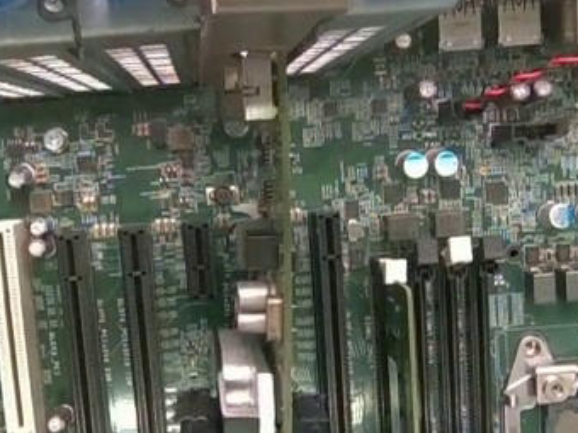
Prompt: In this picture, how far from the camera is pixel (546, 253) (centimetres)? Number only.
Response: 23.2

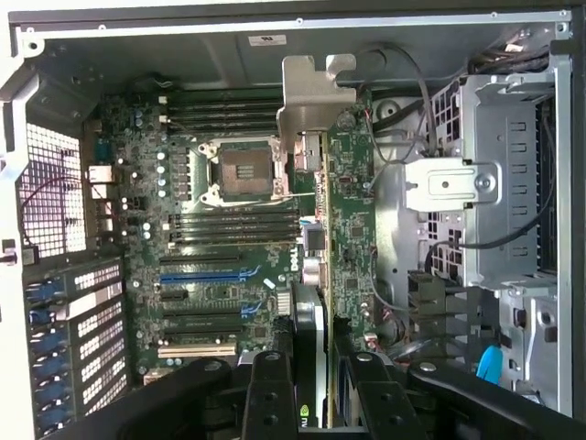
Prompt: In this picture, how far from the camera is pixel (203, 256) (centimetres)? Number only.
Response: 40.3

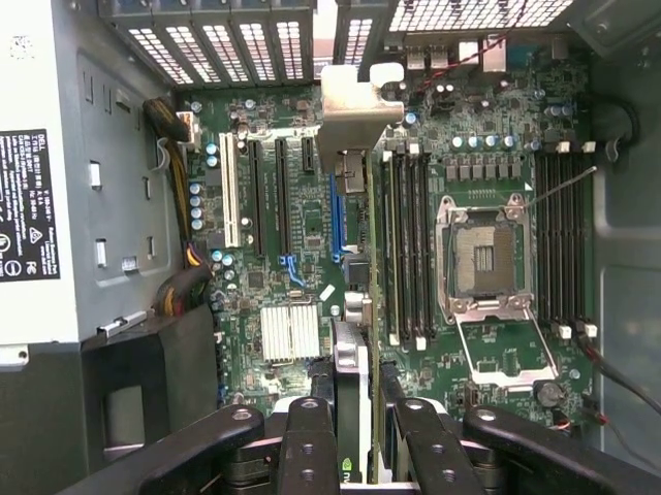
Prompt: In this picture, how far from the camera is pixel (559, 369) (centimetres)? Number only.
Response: 33.2

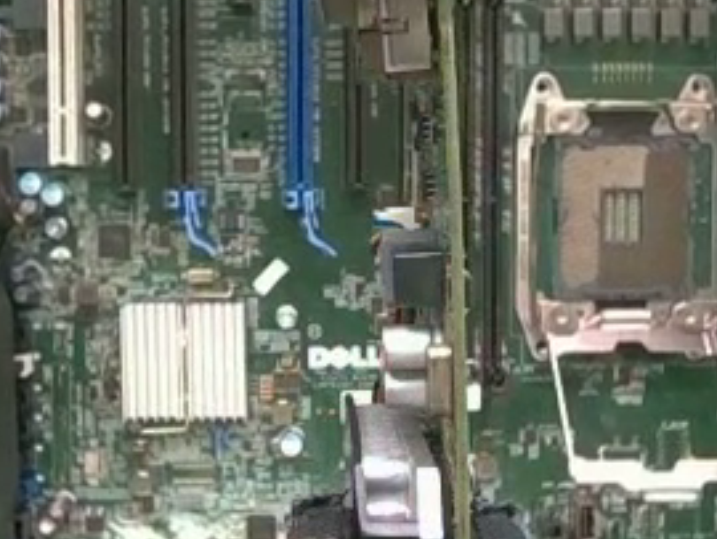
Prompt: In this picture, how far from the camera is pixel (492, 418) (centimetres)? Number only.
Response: 38.3

